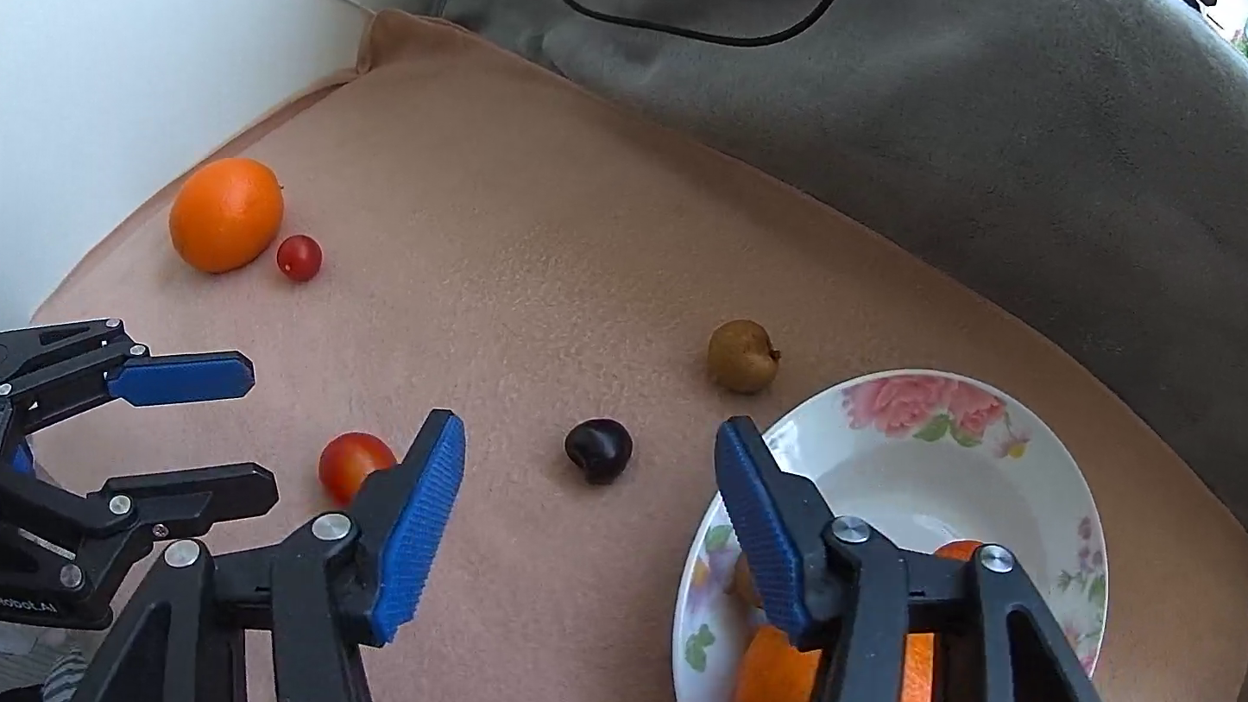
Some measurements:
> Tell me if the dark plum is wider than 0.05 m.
No.
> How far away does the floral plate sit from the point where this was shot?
About 0.152 m.
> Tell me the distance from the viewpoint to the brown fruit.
About 0.196 m.
